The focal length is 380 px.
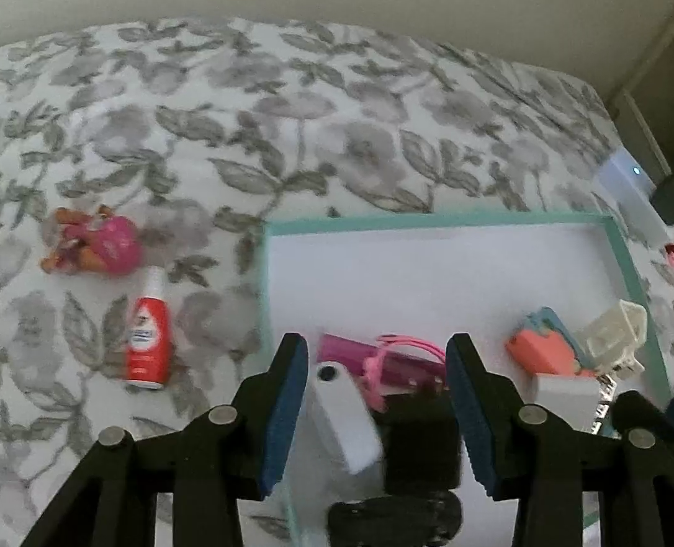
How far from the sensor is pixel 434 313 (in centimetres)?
24.2

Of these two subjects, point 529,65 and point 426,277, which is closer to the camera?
point 426,277

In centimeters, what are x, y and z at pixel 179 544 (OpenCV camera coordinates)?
(-2.6, 4.3, 4.6)

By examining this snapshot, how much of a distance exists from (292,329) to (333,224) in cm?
6.8

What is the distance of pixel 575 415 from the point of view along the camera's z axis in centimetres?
18.1

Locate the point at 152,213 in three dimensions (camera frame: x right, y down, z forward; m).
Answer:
(-0.133, -0.040, 0.249)

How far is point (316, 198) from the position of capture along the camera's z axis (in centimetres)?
26.9

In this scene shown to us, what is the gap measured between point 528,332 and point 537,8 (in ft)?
1.36

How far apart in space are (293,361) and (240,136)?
0.751ft

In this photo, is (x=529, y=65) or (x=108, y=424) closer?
(x=108, y=424)

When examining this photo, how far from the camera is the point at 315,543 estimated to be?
17.8cm

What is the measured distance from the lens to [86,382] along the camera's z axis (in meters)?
0.20

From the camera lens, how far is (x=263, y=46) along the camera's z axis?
0.34m

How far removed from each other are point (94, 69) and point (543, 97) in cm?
51.0

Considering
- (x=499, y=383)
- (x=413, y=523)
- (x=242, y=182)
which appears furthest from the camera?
(x=242, y=182)

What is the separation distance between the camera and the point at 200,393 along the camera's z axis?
0.686 feet

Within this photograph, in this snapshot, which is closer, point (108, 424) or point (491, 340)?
point (108, 424)

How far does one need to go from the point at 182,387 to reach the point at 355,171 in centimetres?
19.5

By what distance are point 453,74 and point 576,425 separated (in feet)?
1.15

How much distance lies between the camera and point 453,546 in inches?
7.16

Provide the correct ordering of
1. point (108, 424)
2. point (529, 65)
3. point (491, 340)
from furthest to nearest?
point (529, 65)
point (491, 340)
point (108, 424)

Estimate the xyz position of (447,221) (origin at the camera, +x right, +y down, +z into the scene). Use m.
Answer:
(0.073, -0.035, 0.246)

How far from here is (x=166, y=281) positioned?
23.3 centimetres
